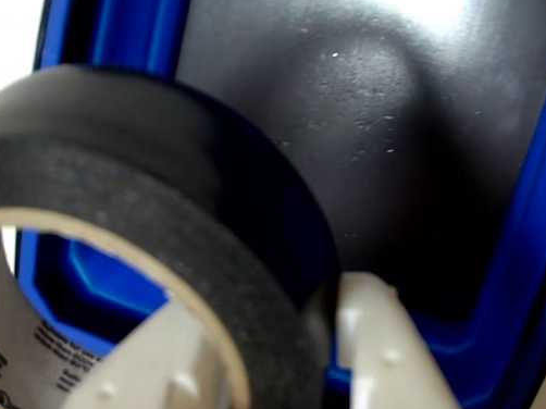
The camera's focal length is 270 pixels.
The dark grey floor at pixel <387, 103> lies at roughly 173 mm from the camera.
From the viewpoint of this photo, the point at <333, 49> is 177 mm away.
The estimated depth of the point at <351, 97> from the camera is 178 mm.
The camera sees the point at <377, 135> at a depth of 176 mm.
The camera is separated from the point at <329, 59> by 178 mm.
